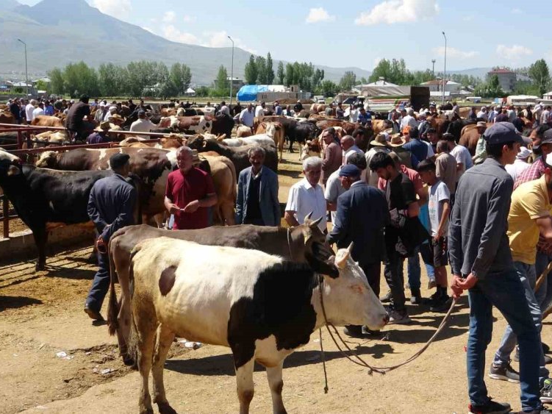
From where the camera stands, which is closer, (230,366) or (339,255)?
(339,255)

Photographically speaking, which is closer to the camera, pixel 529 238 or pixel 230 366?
pixel 529 238

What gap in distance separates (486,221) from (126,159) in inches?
165

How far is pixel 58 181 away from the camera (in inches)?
435

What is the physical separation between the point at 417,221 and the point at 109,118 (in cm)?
1629

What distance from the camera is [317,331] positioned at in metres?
8.06

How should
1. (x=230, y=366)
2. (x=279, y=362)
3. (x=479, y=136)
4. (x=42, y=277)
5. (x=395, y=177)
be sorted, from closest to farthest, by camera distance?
(x=279, y=362) → (x=230, y=366) → (x=395, y=177) → (x=42, y=277) → (x=479, y=136)

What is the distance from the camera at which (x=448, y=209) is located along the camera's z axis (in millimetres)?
9060

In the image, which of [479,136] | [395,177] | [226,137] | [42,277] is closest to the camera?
[395,177]

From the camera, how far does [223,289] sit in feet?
16.8

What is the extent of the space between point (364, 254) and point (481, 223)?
2.43 m

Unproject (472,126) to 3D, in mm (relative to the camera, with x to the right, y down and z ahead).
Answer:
(4996, -2033, 18972)

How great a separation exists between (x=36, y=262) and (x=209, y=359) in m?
5.33

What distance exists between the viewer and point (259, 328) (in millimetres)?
5046

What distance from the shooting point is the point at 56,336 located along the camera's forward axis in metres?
7.94

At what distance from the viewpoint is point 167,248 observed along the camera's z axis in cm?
566

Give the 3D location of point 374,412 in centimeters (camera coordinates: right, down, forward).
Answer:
(76, 158, 572)

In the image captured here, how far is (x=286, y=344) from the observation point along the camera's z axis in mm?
5169

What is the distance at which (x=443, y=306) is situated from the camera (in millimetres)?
8861

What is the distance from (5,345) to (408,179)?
486cm

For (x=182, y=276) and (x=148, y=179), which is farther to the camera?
(x=148, y=179)

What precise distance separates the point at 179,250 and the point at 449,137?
26.9ft

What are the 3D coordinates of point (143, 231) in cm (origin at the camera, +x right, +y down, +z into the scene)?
(-118, 22, 658)
